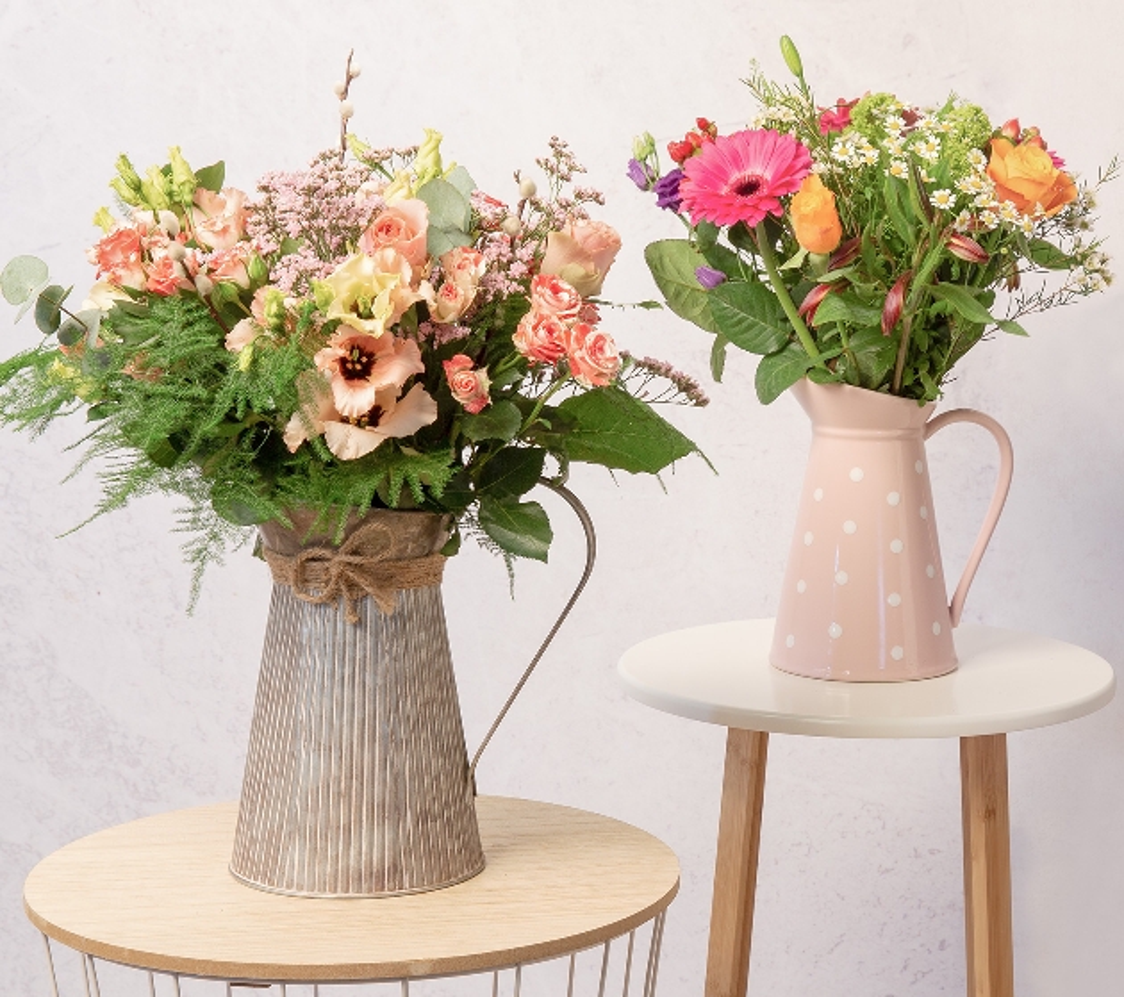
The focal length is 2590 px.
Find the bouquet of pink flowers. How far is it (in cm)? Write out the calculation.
Pixel: (867, 234)
Endpoints: (650, 245), (1099, 245)
Size in pixels = 1099 − 650 = 449 px
Real size ≈ 31.3 cm
Depth = focal length × real size / size in pixels = 2590 × 31.3 / 449 = 180.6 cm
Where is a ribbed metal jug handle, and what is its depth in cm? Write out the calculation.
Pixel: (559, 621)
Endpoints: (473, 789), (584, 507)
Size in pixels = √((584 − 473)² + (789 − 507)²) = 303 px
Real size ≈ 20.2 cm
Depth = focal length × real size / size in pixels = 2590 × 20.2 / 303 = 172.7 cm
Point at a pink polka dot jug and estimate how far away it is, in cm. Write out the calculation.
Pixel: (873, 541)
Endpoints: (862, 680), (887, 395)
Size in pixels = √((887 − 862)² + (680 − 395)²) = 286 px
Real size ≈ 20.5 cm
Depth = focal length × real size / size in pixels = 2590 × 20.5 / 286 = 185.6 cm
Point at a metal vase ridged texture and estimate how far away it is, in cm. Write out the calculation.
Pixel: (355, 742)
Endpoints: (352, 896), (370, 514)
Size in pixels = √((370 − 352)² + (896 − 514)²) = 382 px
Real size ≈ 24.4 cm
Depth = focal length × real size / size in pixels = 2590 × 24.4 / 382 = 165.4 cm
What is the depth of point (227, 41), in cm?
244.5
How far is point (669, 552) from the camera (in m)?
2.429
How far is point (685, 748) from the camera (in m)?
2.452
